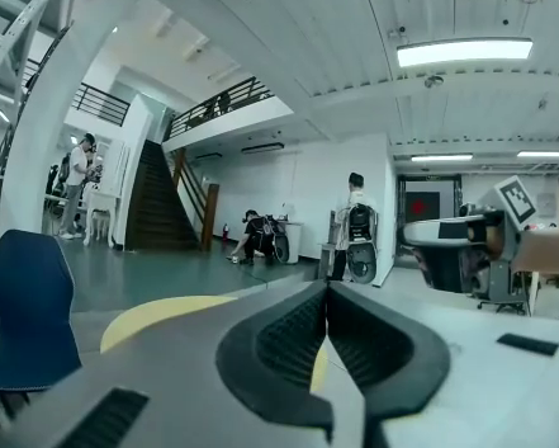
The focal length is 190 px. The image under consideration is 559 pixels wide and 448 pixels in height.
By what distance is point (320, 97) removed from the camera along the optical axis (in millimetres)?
2286

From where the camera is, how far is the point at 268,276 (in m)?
2.718

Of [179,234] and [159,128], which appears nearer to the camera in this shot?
[179,234]

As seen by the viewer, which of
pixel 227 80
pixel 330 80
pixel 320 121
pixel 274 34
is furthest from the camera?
pixel 227 80

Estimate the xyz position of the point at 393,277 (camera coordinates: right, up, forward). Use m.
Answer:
(2.392, -1.253, 3.686)

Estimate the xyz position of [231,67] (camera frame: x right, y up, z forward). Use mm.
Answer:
(-2087, 5595, 5724)

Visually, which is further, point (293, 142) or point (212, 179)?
point (212, 179)

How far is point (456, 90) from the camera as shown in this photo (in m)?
1.376

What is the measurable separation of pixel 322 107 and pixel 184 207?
151.83 inches

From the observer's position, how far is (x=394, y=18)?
855mm

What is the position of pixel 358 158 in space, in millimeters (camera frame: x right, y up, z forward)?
(1421, 1195, 3142)

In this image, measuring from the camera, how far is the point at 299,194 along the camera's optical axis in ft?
12.643

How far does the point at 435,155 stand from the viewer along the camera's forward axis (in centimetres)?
261.8

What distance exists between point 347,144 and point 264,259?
8.918 feet

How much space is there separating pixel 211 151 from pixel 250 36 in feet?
13.500

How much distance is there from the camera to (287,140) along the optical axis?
406.7cm

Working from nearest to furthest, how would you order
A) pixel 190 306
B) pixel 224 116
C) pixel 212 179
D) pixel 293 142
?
1. pixel 190 306
2. pixel 224 116
3. pixel 293 142
4. pixel 212 179

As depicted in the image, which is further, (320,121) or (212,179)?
(212,179)

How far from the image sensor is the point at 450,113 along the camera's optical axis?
6.039 feet

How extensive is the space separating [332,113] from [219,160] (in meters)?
3.914

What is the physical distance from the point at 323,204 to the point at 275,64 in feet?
8.160

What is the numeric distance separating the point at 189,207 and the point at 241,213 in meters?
1.308

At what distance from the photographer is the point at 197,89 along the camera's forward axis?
633.7 cm
